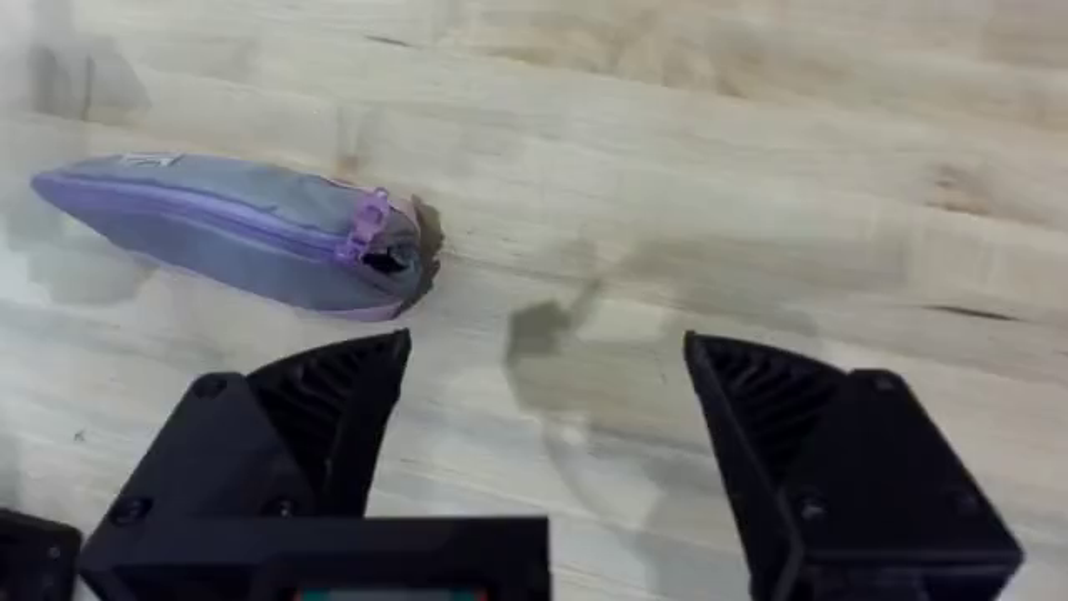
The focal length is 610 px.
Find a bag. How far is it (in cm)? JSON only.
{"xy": [234, 234], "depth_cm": 32.8}
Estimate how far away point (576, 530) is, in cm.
40.2
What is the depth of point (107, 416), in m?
0.44
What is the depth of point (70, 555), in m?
0.43
